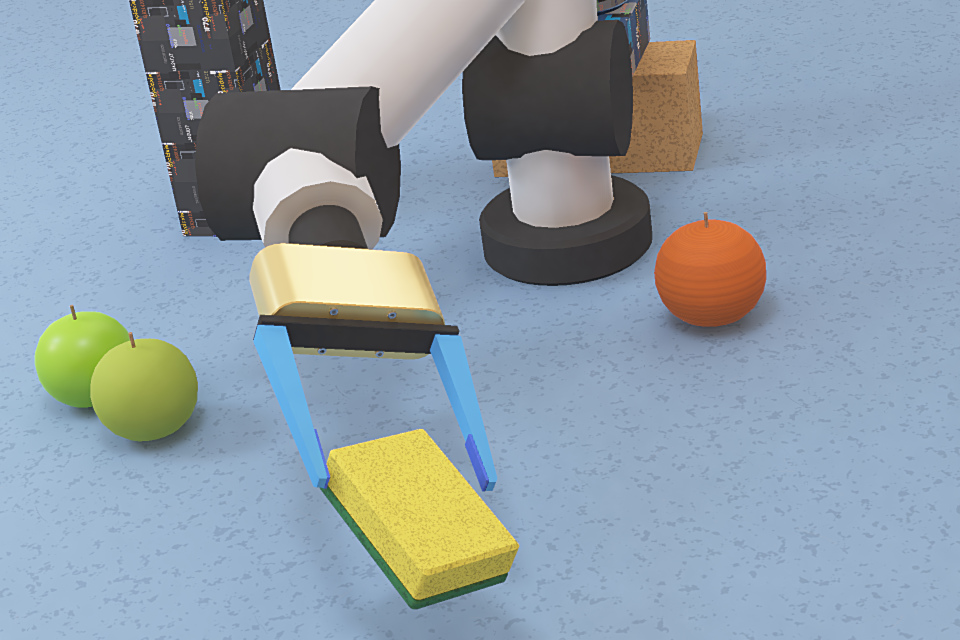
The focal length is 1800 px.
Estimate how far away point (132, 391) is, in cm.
111.1
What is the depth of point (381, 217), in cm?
107.8
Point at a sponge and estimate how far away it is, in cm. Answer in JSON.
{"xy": [418, 518], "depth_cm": 87.6}
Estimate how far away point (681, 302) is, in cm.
115.7
